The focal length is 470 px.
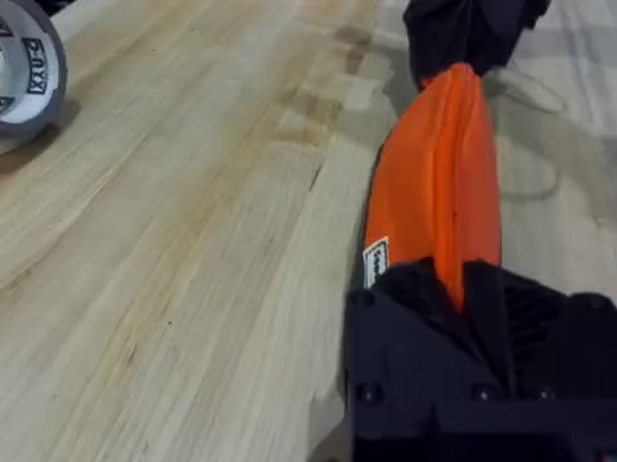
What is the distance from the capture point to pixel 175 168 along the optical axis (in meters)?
0.350

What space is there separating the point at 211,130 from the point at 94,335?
188mm

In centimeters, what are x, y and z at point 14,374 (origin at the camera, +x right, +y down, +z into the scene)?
(-14.7, 7.2, 24.4)

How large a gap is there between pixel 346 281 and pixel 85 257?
160 millimetres

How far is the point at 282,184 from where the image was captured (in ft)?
1.129

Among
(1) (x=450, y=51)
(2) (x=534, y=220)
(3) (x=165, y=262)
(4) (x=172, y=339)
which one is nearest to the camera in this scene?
(4) (x=172, y=339)

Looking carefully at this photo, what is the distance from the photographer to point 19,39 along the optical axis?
0.346 meters

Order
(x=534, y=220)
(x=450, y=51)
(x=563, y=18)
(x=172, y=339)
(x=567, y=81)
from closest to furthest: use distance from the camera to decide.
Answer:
(x=172, y=339) → (x=534, y=220) → (x=450, y=51) → (x=567, y=81) → (x=563, y=18)

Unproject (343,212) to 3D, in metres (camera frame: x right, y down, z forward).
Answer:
(0.025, -0.013, 0.328)

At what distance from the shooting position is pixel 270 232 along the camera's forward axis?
313mm

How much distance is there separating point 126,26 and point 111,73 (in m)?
0.090

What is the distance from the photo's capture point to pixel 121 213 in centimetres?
31.8

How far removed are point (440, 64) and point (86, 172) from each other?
0.901 feet

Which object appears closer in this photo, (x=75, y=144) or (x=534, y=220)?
(x=534, y=220)

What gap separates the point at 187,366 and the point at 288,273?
0.080 meters

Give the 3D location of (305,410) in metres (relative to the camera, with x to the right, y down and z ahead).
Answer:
(-0.001, 0.091, 0.236)

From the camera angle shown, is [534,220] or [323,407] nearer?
[323,407]

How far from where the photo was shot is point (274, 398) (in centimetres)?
23.9

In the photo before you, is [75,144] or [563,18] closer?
[75,144]

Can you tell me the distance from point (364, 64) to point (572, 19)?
0.305m

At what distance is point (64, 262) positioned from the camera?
290mm

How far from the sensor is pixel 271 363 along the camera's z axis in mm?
252

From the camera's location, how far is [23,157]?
351 millimetres
